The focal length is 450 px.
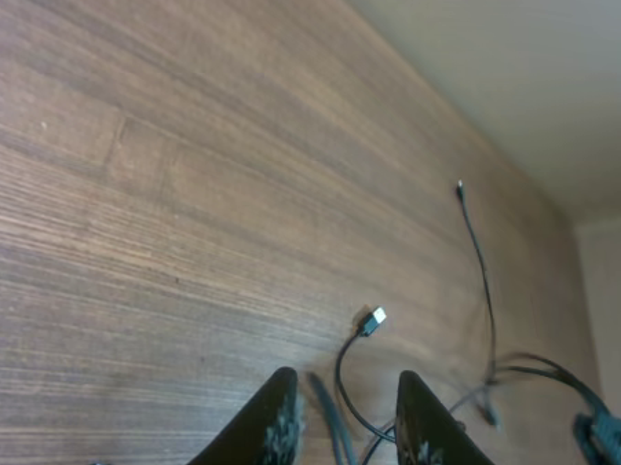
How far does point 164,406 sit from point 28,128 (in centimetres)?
17.2

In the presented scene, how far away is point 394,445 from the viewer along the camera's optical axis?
0.387m

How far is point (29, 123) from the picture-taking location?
25.8cm

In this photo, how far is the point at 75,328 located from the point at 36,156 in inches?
3.77

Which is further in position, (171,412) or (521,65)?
(521,65)

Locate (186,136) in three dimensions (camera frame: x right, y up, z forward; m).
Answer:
(-0.086, 0.068, 0.324)

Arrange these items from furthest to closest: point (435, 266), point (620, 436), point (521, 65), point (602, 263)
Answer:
1. point (602, 263)
2. point (521, 65)
3. point (435, 266)
4. point (620, 436)

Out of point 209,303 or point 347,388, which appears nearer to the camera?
point 209,303

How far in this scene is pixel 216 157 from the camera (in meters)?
0.337

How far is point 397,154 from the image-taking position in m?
0.509

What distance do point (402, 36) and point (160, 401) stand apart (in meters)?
0.505

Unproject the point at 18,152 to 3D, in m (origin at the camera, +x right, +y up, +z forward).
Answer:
(-0.154, 0.043, 0.251)

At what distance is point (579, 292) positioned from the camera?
856 mm

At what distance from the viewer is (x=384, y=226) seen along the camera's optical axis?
0.458m

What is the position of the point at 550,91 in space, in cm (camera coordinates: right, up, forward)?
(35.0, 20.7, 61.9)

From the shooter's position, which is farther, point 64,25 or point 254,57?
point 254,57

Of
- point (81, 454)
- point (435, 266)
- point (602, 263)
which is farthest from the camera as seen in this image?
point (602, 263)

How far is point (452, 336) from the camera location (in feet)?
1.625

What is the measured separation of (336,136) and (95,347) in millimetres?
283

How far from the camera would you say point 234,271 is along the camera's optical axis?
1.058 feet

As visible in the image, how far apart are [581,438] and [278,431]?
31.5 centimetres

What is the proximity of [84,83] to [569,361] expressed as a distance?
79.8 cm

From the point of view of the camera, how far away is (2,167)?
244 millimetres
